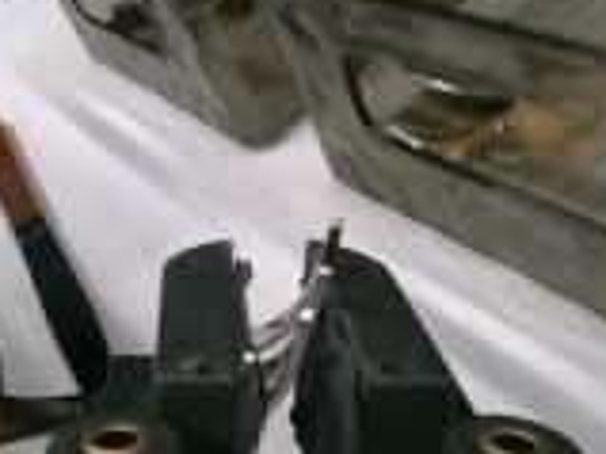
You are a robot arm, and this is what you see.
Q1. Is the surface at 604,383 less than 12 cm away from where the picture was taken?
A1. no

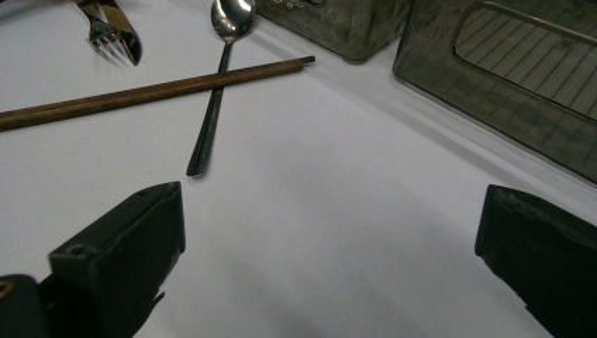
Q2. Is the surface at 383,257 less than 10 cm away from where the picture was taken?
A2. no

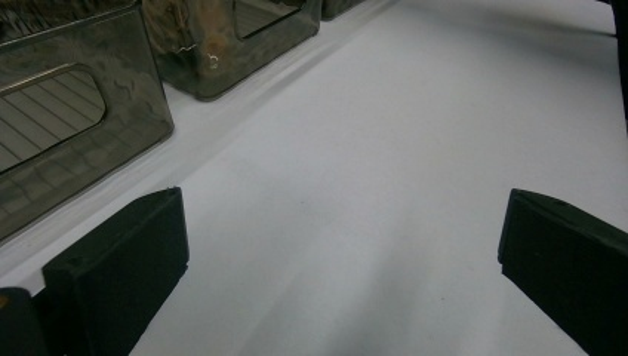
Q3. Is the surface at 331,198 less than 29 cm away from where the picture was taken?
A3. yes

